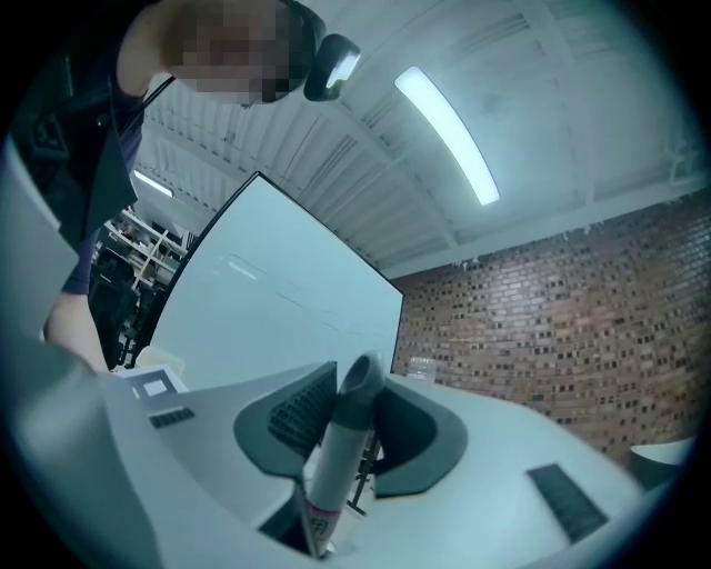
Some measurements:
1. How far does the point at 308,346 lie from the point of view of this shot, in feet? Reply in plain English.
I'd estimate 2.1 feet.
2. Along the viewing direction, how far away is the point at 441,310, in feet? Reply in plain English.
Somewhere near 5.7 feet.
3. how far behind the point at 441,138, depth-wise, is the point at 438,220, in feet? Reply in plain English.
by 2.9 feet
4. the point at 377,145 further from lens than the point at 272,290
yes
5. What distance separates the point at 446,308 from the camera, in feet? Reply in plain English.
That's 5.6 feet.
